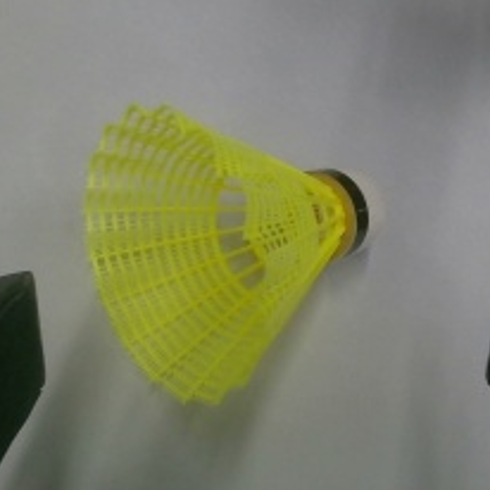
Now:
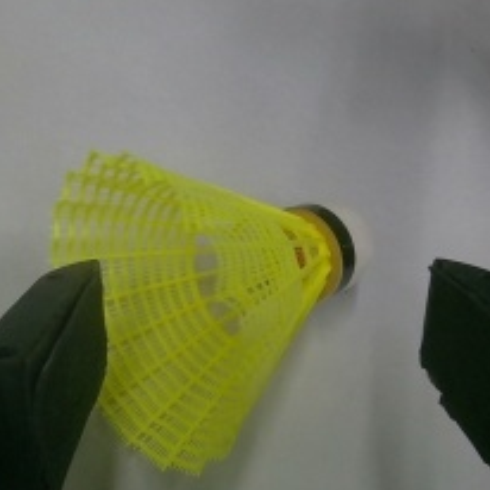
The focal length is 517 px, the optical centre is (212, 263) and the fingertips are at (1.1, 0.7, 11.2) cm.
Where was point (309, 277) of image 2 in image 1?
[325, 237]
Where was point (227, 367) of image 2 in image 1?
[244, 316]
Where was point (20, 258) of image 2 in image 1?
[54, 207]
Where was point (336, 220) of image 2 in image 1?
[353, 185]
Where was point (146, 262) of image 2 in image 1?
[172, 217]
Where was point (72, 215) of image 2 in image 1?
[106, 167]
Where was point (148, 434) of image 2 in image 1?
[170, 372]
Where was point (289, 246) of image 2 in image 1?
[309, 207]
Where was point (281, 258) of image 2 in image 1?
[302, 218]
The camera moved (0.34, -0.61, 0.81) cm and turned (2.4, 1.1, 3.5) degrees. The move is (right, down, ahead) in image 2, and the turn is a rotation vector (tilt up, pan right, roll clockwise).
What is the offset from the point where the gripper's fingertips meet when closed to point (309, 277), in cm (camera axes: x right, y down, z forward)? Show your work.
Same point in image 1: (325, 237)
Lens distortion: small
Without the rotation = (325, 237) rotated by (-2.4, -1.1, -3.5) degrees = (313, 252)
Parallax in y = 252 - 277 = -25 px
Pixels from centre = 252 - 263 = -11 px
Depth = (focal length * move down - pixels from centre * move ahead) / parallax = (517 * (-0.61) - (-11) * 0.81) / (-25) = (-315.37 - (-8.91)) / (-25) = -306.46 / (-25) = 12.3 cm
Right of the camera = (x - centre x) * depth / focal length = (309 - 212) * 12.3 / 517 = 2.3 cm
Down from the camera = (y - centre y) * depth / focal length = (277 - 263) * 12.3 / 517 = 0.3 cm
From the fingertips = (right, down, depth) - fingertips = (2.3, 0.3, 12.3) - (1.1, 0.7, 11.2) = (1.2, -0.4, 1.1) cm
Between the fingers? maybe
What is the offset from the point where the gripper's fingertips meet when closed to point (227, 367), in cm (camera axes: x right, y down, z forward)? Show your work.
Same point in image 1: (244, 316)
Lens distortion: small
Without the rotation = (244, 316) rotated by (-2.4, -1.1, -3.5) degrees = (238, 336)
Parallax in y = 336 - 367 = -31 px
Pixels from centre = 336 - 263 = 73 px
Depth = (focal length * move down - pixels from centre * move ahead) / parallax = (517 * (-0.61) - 73 * 0.81) / (-31) = (-315.37 - 59.13) / (-31) = -374.5 / (-31) = 12.1 cm
Right of the camera = (x - centre x) * depth / focal length = (227 - 212) * 12.1 / 517 = 0.4 cm
Down from the camera = (y - centre y) * depth / focal length = (367 - 263) * 12.1 / 517 = 2.4 cm
From the fingertips = (right, down, depth) - fingertips = (0.4, 2.4, 12.1) - (1.1, 0.7, 11.2) = (-0.7, 1.7, 0.9) cm
Between the fingers? no
